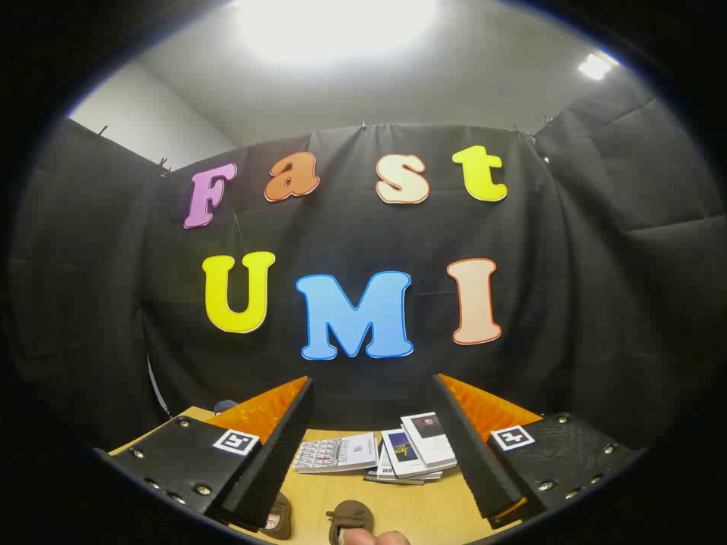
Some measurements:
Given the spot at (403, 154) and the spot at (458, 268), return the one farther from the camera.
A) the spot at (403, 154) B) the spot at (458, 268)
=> A)
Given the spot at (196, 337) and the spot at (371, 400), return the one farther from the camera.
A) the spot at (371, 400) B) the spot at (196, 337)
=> B)
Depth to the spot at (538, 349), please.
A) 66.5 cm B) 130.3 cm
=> A)
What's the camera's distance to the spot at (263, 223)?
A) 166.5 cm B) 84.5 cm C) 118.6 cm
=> B)
